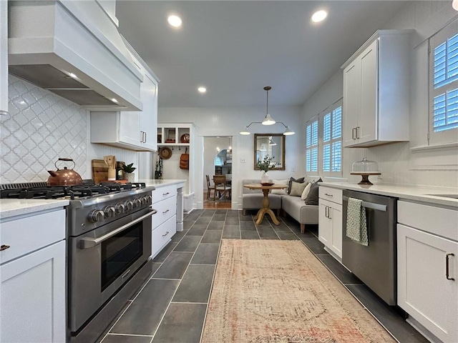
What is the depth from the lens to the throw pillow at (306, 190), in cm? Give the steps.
Opposite edges: (310, 182), (302, 200)
True span across the line of sight ≈ 39.7 cm
Span in pixels = sqrt((310 - 302)^2 + (200 - 182)^2) = 20 px
Focal length ≈ 200 px
Depth = focal length * true span / span in pixels = 200 * 39.7 / 20 = 397.0 cm
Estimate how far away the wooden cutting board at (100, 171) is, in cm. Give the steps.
Opposite edges: (99, 158), (100, 182)
True span across the line of sight ≈ 26.6 cm
Span in pixels = sqrt((100 - 99)^2 + (182 - 158)^2) = 24 px
Depth = focal length * true span / span in pixels = 200 * 26.6 / 24 = 221.7 cm
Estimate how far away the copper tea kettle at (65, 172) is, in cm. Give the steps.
Opposite edges: (47, 181), (82, 181)
True span across the line of sight ≈ 27.2 cm
Span in pixels = 82 - 47 = 35 px
Depth = focal length * true span / span in pixels = 200 * 27.2 / 35 = 155.4 cm
